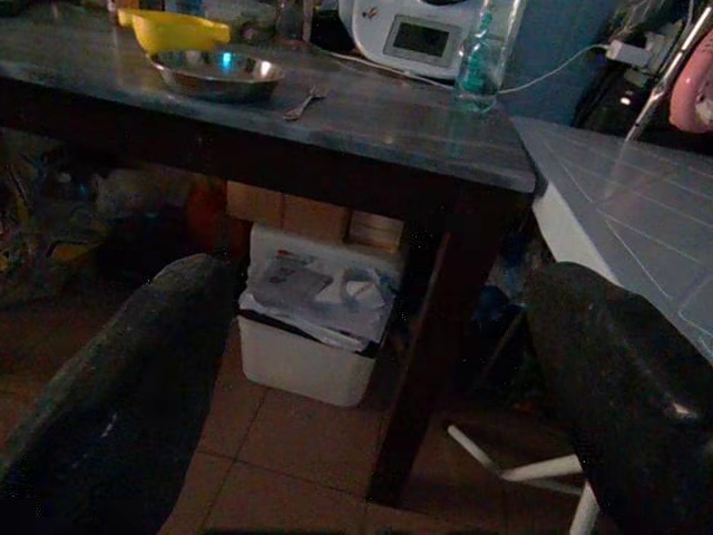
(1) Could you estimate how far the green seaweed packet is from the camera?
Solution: I can't find the green seaweed packet in this picture.
